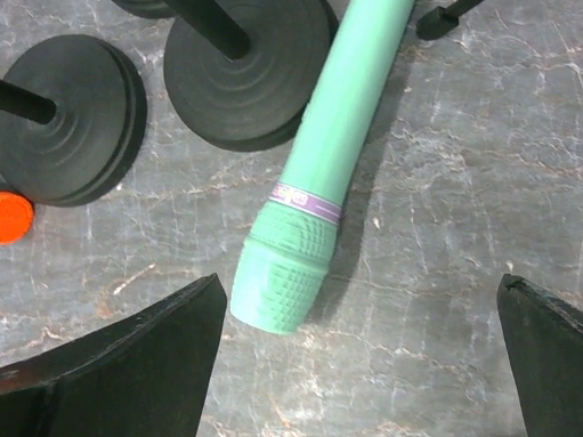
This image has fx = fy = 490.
From the end effector fingertips to the mint green microphone it is 90 mm.
